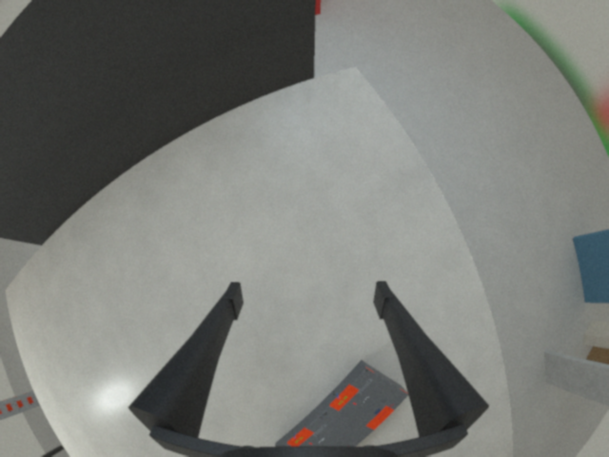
If you measured from the camera, would the box at (x=348, y=410) or the surface at (x=294, y=7) be closer? Answer in a sentence.
=> Checking the box at (x=348, y=410) against the surface at (x=294, y=7), the one with less depth is the box at (x=348, y=410).
For my depth test, please say which of the surface at (x=275, y=288) and the surface at (x=556, y=188) is the farther object. Answer in a sentence.
=> For the surface at (x=275, y=288) versus the surface at (x=556, y=188), the deeper object is the surface at (x=556, y=188).
If you measured from the camera, how much farther would the surface at (x=443, y=117) be than the surface at (x=238, y=181)? No need to be exact. Answer in a sentence.
=> The distance from the camera to the surface at (x=443, y=117) exceeds that to the surface at (x=238, y=181) by 102 centimetres.
Given the surface at (x=376, y=228) and the surface at (x=538, y=277), return the one farther from the camera. Answer in a sentence.
=> Of the pair the surface at (x=376, y=228) and the surface at (x=538, y=277), the one farther out is the surface at (x=538, y=277).
